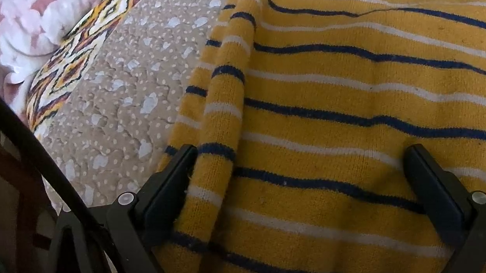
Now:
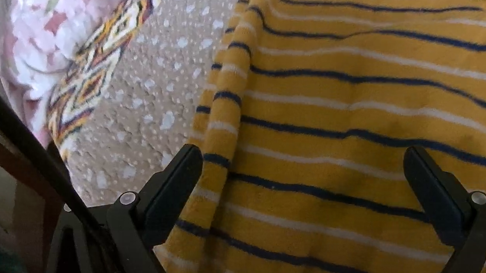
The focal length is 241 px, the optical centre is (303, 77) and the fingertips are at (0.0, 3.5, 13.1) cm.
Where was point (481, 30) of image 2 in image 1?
out of view
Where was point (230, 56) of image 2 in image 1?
[232, 28]
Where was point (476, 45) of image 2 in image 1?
out of view
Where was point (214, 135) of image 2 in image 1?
[214, 120]
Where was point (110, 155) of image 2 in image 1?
[81, 142]
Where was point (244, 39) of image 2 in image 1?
[249, 9]
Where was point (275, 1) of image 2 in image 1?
out of view
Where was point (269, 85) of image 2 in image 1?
[275, 63]
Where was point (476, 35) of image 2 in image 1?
out of view
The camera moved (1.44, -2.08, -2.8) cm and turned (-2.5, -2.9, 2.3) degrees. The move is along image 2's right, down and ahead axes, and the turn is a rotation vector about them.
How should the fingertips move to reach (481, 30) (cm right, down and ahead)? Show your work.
Match in image 1: out of view, so can't triangulate
Depth by eye ≈ 14.2 cm
Right of the camera ≈ 13.4 cm
Down from the camera ≈ -3.6 cm
From the fingertips = (right, down, depth) − fingertips = (13.4, -3.6, 14.2) − (0.0, 3.5, 13.1) = (13.4, -7.1, 1.1) cm
Would closing now pinch that exact spot? no
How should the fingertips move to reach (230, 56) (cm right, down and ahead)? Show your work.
Match in image 1: (232, 28)
Lens distortion: small
Corrected for the turn = (232, 28) rotated by (2.5, 2.9, -2.3) degrees = (242, 20)
Shift in y = 20 − 56 = -36 px
Pixels from centre = 20 − 77 = -57 px
Depth = (focal length × move down − pixels from centre × move ahead) ÷ shift = (241 × (-2.08) − (-57) × (-2.8)) ÷ (-36) = (-501.28 − 159.6) ÷ (-36) = -660.88 ÷ (-36) = 18.4 cm
Right of the camera ≈ -5.8 cm
Down from the camera ≈ -1.6 cm
From the fingertips = (right, down, depth) − fingertips = (-5.8, -1.6, 18.4) − (0.0, 3.5, 13.1) = (-5.8, -5.1, 5.3) cm
Would closing now pinch that exact spot? no
